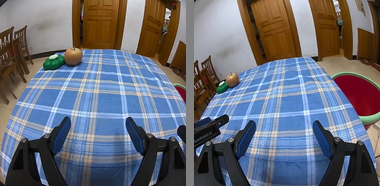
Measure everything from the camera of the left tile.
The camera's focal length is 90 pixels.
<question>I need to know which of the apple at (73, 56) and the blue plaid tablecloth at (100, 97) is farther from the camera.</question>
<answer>the apple</answer>
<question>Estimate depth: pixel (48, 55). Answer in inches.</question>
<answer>Estimated at 68.9 in.</answer>
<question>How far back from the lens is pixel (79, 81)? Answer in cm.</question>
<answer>It's 24.3 cm away.</answer>
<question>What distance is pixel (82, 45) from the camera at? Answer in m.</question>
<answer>2.070 m, roughly.</answer>
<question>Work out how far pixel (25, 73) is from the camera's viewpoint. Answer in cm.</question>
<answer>131.9 cm, roughly.</answer>
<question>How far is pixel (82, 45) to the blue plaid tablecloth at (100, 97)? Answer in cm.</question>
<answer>Roughly 228.0 cm.</answer>
